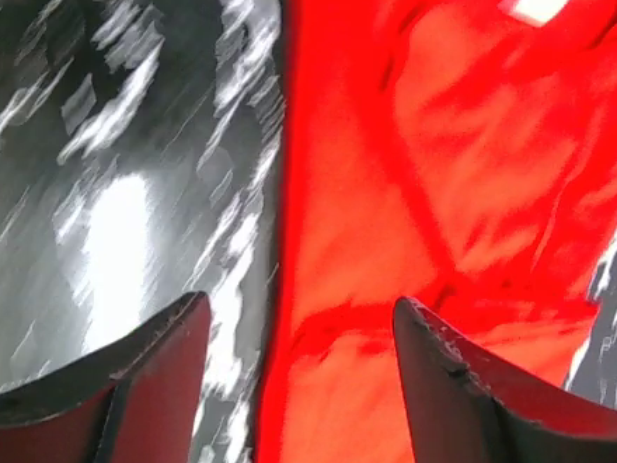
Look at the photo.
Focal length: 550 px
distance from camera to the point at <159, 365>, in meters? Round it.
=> Maybe 0.10 m.
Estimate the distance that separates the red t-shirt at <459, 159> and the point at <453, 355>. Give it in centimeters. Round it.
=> Somewhere around 21 cm.
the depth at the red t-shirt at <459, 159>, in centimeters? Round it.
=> 30 cm from the camera.
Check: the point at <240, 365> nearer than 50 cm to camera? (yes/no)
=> Yes
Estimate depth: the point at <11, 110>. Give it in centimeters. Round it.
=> Somewhere near 20 cm.
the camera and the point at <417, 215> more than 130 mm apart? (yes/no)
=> Yes
